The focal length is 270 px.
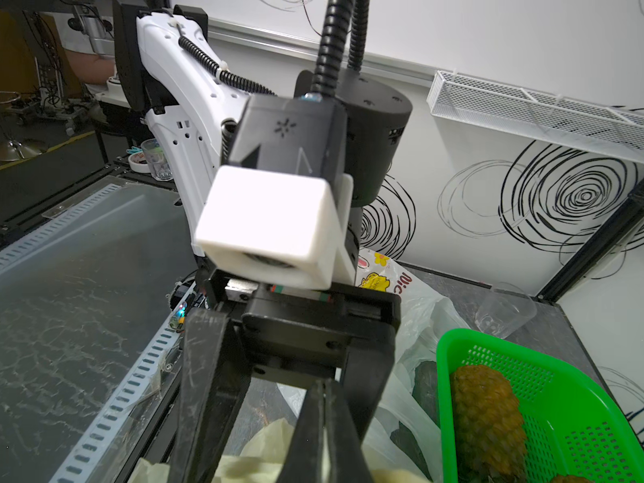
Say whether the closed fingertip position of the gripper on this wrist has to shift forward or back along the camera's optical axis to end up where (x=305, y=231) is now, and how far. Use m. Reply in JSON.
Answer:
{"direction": "back", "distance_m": 0.031}

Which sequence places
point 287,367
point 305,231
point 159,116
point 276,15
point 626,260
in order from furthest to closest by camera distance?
point 626,260
point 276,15
point 159,116
point 287,367
point 305,231

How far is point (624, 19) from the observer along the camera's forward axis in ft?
1.37

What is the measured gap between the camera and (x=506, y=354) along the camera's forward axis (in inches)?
17.29

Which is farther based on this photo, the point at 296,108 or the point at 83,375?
the point at 83,375

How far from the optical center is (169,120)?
1.133ft

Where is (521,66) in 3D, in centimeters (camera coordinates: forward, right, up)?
(47.2, 35.2, 28.7)

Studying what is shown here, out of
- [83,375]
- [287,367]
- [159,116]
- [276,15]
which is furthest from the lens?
[276,15]

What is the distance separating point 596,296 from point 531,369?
35.4cm

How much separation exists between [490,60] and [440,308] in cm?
42.8

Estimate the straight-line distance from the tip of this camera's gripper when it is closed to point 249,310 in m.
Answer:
0.05

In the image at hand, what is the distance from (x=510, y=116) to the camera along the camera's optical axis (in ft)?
1.47

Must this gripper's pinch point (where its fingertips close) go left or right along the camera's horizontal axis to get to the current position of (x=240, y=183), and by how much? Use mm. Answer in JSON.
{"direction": "left", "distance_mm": 21}

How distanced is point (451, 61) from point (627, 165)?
0.41 m

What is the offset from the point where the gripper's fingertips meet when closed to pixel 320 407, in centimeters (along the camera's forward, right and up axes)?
(-1.7, -0.1, 0.5)

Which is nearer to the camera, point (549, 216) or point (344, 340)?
point (344, 340)

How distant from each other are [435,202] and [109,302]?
707 millimetres

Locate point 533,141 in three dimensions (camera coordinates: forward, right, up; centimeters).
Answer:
(54.4, 43.0, 19.0)

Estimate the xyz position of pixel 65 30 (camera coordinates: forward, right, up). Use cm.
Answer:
(62.3, -59.2, 45.6)

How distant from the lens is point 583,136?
0.43 metres

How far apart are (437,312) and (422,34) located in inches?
18.61

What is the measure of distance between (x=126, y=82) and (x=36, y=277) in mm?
424

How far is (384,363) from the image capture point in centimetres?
10.9

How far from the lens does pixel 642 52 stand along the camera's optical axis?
434 millimetres

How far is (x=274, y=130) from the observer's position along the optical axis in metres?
0.07

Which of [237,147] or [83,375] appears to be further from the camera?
[83,375]

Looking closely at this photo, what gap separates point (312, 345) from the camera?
0.429ft
